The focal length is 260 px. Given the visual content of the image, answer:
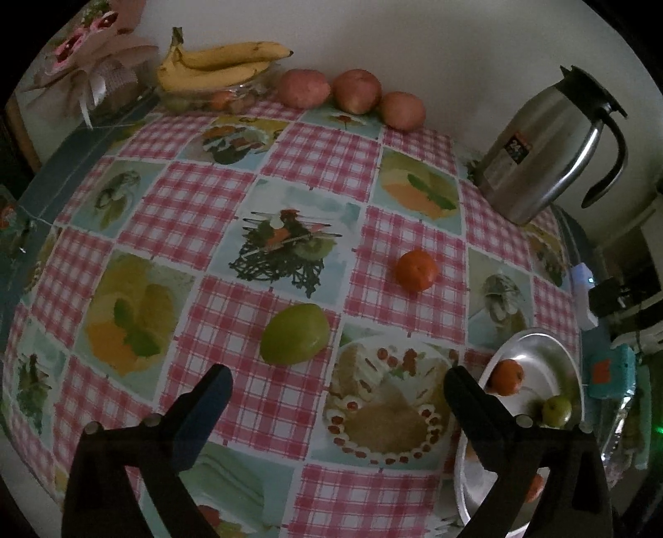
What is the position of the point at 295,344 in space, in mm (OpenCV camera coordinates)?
(-27, 36, 163)

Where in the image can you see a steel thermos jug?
(543, 152)

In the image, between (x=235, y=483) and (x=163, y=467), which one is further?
(x=235, y=483)

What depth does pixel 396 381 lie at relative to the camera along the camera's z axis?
0.196 metres

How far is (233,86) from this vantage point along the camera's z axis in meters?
0.244

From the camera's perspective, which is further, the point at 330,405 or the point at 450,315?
the point at 450,315

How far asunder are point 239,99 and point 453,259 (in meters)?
0.357

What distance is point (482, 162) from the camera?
0.309m

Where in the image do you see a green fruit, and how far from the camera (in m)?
[295, 339], 0.163 m

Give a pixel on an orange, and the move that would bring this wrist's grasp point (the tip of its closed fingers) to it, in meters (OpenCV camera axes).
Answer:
(416, 269), offset (0.068, -0.053, 0.076)

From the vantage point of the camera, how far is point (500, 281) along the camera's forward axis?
257 millimetres

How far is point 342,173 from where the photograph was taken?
0.267m

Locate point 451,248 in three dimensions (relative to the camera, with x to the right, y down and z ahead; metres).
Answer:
(0.127, -0.046, 0.258)

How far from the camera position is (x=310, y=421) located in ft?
0.566

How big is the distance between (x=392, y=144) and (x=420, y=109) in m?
0.085

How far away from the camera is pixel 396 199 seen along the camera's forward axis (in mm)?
268

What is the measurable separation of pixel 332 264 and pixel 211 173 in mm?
176

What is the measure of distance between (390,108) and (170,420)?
41.9cm

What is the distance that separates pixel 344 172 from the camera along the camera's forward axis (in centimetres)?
26.8

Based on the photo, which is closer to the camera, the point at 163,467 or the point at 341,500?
the point at 163,467
